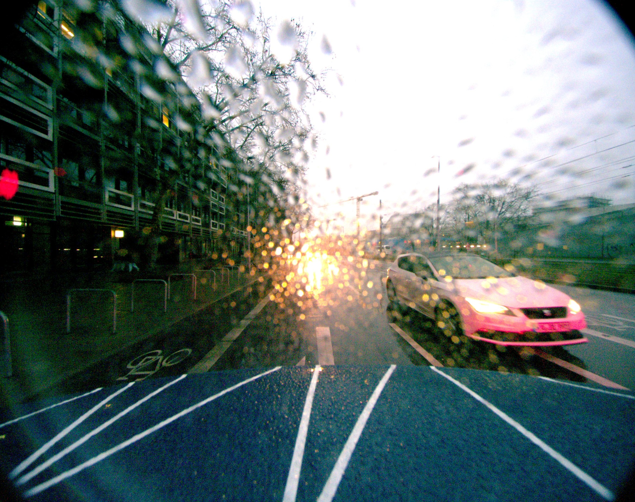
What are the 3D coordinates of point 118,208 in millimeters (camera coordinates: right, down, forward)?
(-13130, -2931, 14633)

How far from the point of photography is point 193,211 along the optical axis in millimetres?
26940

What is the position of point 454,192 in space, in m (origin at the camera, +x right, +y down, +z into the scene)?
(41.16, -18.42, 67.69)

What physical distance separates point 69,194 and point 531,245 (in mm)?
63166

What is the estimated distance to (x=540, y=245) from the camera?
136ft

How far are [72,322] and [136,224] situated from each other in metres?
13.4

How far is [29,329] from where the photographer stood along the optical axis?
4.82m

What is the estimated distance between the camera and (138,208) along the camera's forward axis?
1633cm

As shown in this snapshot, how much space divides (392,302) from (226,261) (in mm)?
21604

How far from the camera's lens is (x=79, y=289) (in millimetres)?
9355

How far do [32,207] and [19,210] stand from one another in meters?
1.07

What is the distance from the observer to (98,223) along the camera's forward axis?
14.4 m

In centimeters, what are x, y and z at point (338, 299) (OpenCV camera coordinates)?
(67, 154, 744)

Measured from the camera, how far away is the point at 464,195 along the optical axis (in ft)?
186

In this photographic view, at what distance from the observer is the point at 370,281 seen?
11539 millimetres

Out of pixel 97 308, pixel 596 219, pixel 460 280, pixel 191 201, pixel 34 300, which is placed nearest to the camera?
pixel 460 280

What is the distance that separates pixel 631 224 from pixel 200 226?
54.6 m

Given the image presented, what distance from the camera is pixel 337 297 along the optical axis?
796 centimetres

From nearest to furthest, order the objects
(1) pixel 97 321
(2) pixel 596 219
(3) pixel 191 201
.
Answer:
(1) pixel 97 321, (3) pixel 191 201, (2) pixel 596 219

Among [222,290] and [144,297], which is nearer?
[144,297]

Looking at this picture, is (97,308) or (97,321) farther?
(97,308)

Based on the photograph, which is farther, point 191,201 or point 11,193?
point 191,201

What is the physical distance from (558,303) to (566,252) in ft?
165
